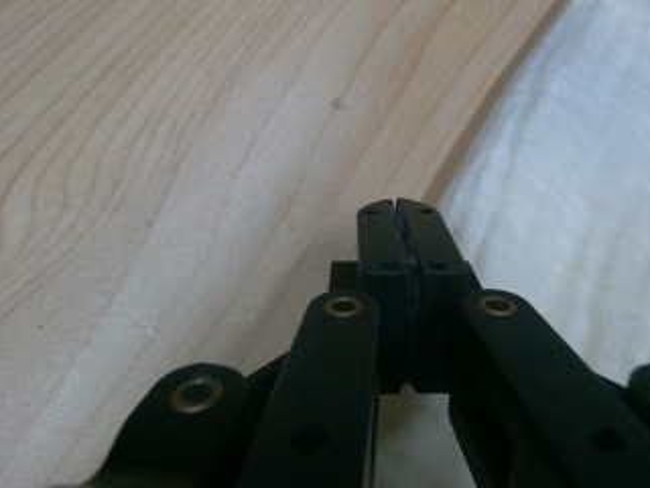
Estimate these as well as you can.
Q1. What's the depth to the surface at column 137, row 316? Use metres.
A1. I'd say 0.113 metres.

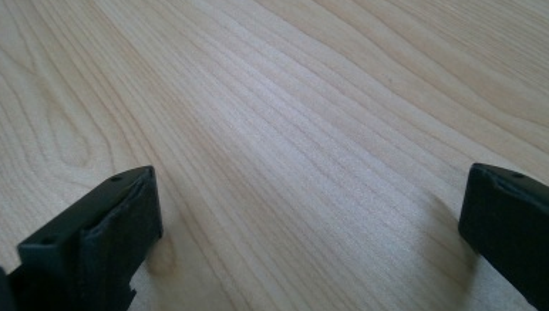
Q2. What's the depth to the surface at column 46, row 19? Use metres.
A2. I'd say 0.141 metres.

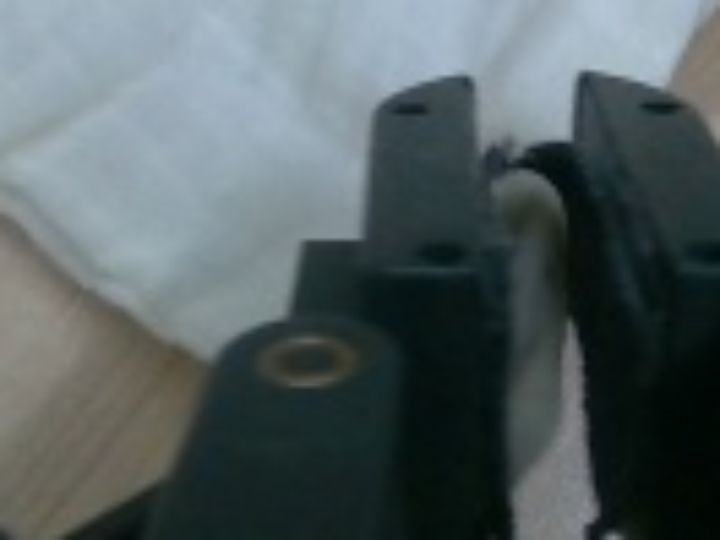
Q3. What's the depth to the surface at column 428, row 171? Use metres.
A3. I'd say 0.093 metres.

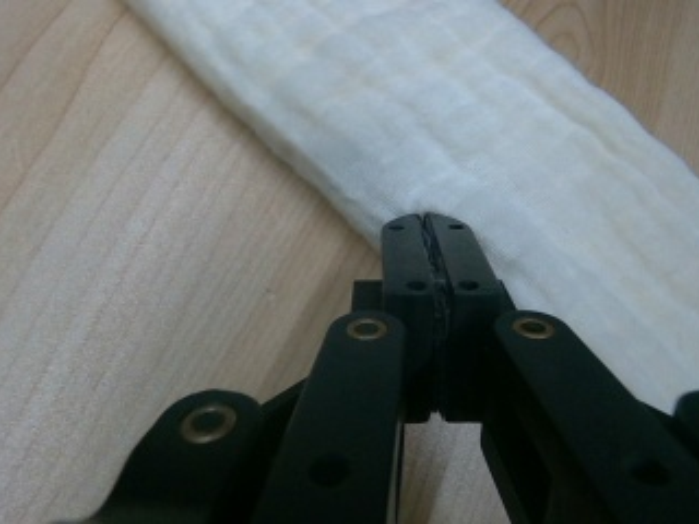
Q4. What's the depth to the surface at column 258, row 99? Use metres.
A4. I'd say 0.120 metres.

